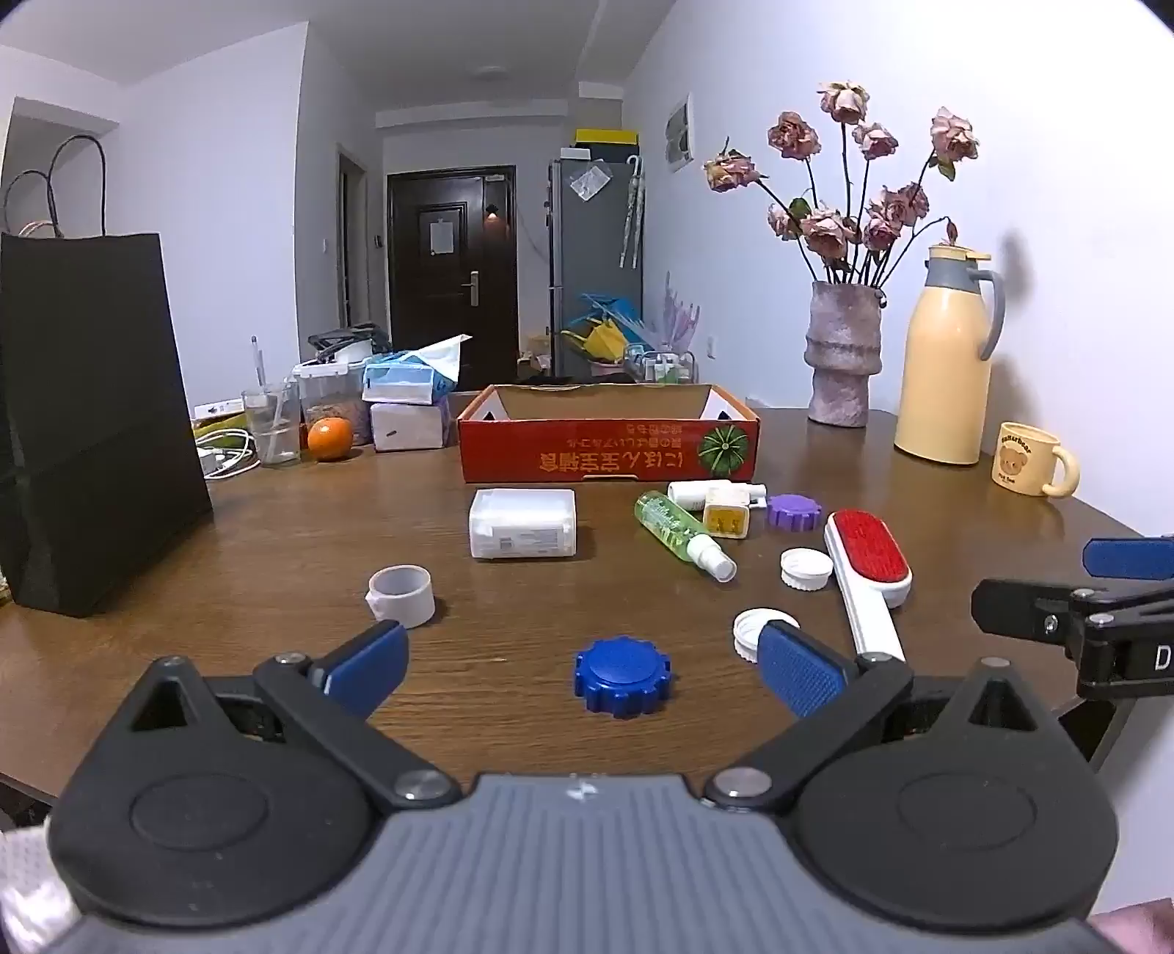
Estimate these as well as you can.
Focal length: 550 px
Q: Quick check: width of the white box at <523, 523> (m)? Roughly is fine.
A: Something like 0.08 meters.
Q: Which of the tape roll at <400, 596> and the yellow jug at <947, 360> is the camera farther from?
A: The yellow jug is farther.
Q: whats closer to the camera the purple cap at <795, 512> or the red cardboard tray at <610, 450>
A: The purple cap is in front.
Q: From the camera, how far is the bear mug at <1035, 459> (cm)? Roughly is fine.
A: It's about 53 centimeters away.
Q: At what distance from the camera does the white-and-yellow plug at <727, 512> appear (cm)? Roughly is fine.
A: 46 centimeters or so.
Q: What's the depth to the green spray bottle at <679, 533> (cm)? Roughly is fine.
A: The depth is 42 centimeters.
